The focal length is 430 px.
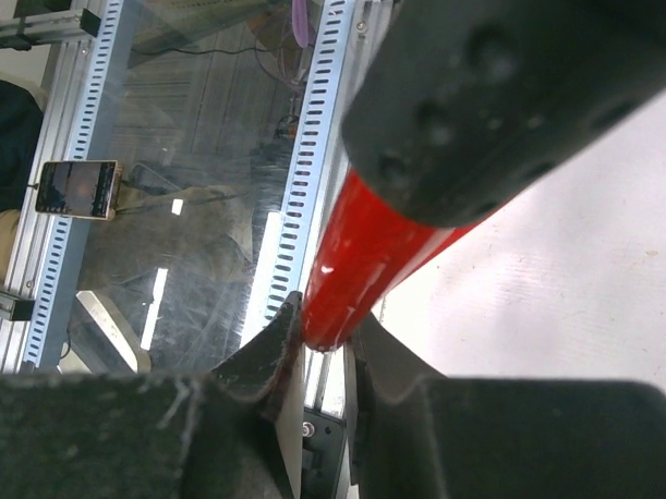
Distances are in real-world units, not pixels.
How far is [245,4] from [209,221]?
0.265 m

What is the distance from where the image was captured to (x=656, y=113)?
0.311 metres

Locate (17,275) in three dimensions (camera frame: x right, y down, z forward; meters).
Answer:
(-0.465, 0.038, 0.617)

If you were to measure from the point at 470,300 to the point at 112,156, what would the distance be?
0.494 m

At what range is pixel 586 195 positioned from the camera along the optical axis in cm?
32.4

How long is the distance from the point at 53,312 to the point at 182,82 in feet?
1.167

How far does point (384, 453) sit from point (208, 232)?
0.448 m

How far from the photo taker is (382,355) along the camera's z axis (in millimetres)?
88

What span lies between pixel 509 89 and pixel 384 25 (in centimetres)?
43.8

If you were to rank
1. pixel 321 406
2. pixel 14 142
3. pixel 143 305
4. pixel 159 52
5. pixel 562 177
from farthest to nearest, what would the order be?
1. pixel 14 142
2. pixel 159 52
3. pixel 143 305
4. pixel 321 406
5. pixel 562 177

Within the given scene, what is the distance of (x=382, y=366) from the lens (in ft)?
0.268

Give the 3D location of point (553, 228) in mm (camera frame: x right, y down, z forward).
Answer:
(172, -17, 330)

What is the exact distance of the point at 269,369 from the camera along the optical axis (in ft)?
0.263

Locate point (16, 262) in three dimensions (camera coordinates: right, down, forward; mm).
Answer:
(-470, 19, 622)

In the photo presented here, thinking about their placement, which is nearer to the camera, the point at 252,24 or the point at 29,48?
the point at 252,24

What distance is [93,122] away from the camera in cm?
58.9

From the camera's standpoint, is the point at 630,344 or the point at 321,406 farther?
the point at 321,406

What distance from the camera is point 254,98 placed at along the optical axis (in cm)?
47.6

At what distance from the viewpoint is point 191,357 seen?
46.2 centimetres

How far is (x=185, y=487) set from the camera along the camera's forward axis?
3.2cm

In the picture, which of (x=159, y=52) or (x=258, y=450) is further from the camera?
(x=159, y=52)

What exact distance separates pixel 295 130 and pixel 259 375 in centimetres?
39.9

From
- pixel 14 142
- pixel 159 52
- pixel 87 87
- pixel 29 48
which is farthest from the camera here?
pixel 14 142
